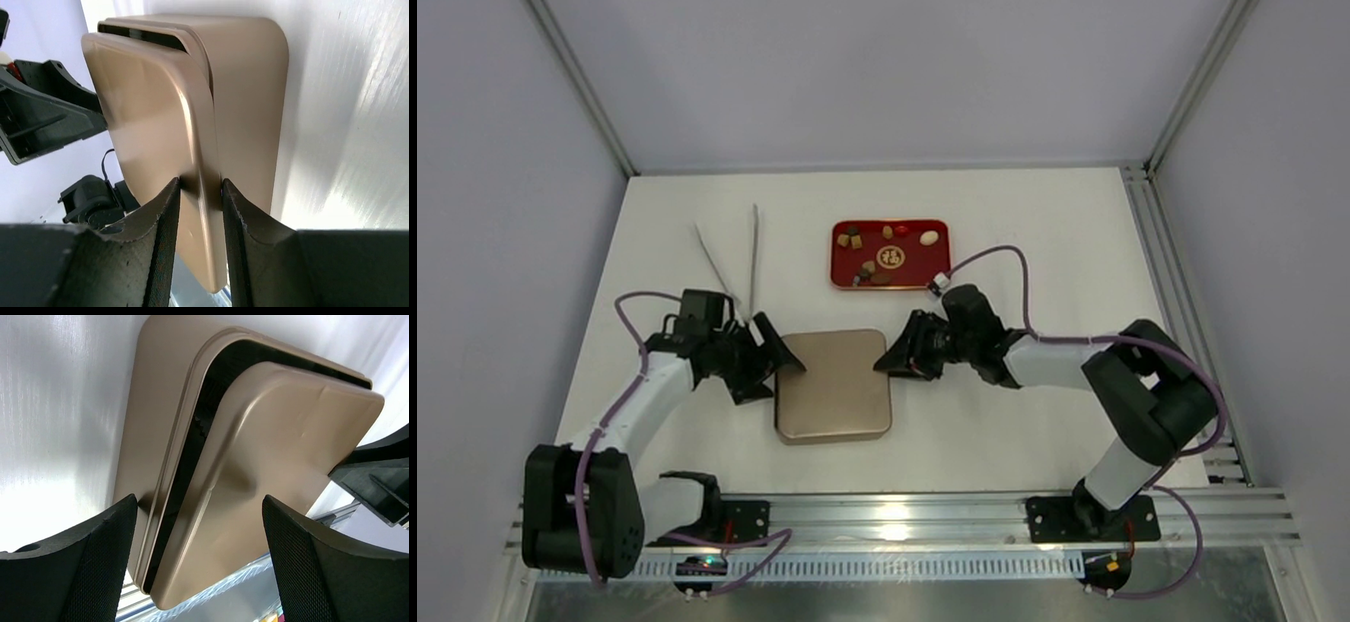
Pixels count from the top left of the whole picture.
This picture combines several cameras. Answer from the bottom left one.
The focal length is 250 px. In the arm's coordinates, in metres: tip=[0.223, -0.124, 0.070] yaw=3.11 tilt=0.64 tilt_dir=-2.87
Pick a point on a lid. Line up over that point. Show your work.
Lid: at (281, 462)
Spot straight below the gripper: (199, 500)
Error right in the picture ≈ 0.045 m
Error up in the picture ≈ 0.020 m
Picture right, in the arm's axes = (cos(yaw), sin(yaw)) = (cos(3.11), sin(3.11)) = (-1.000, 0.032)
Picture up, in the arm's axes = (-sin(yaw), cos(yaw)) = (-0.032, -1.000)
Move = error right * picture right + error up * picture up = 0.045 * (-1.000, 0.032) + 0.020 * (-0.032, -1.000) = (-0.046, -0.019) m
Goal = tip + move = (0.223, -0.124) + (-0.046, -0.019) = (0.177, -0.143) m
Length of the move = sqrt((-0.046)^2 + (-0.019)^2) = 0.050 m
Already lined up (within 0.02 m)? 0.050 >= 0.02, so no
